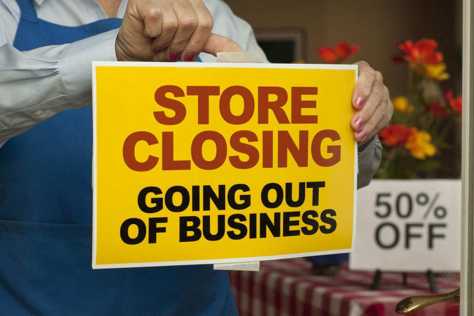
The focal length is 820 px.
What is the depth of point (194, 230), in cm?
112.5
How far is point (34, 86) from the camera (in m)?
1.134
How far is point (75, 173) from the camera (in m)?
1.392
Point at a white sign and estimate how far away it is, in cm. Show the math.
Pixel: (408, 226)
Opposite edges: (356, 237), (460, 214)
Size in pixels = √((460 - 356)² + (237 - 214)²) = 107 px
Actual size ≈ 26.0 cm
Depth = focal length × actual size / size in pixels = 820 × 26.0 / 107 = 199.3 cm
